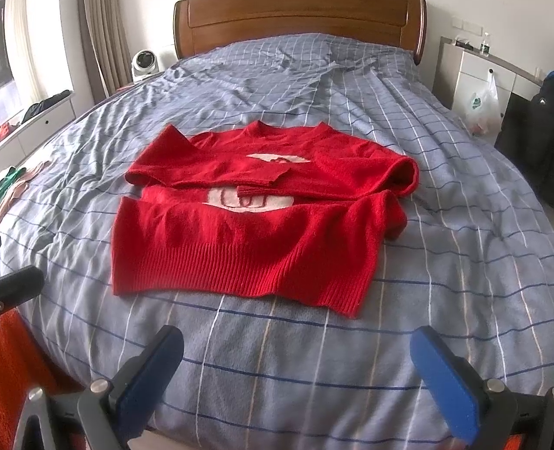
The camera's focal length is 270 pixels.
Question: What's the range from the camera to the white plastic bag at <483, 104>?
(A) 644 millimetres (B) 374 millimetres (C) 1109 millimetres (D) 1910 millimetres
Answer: C

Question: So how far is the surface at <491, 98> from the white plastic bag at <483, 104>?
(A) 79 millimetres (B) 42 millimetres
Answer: A

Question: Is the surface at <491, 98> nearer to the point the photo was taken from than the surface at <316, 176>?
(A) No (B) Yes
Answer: A

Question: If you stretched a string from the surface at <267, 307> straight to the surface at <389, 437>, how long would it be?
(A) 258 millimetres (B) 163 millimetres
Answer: B

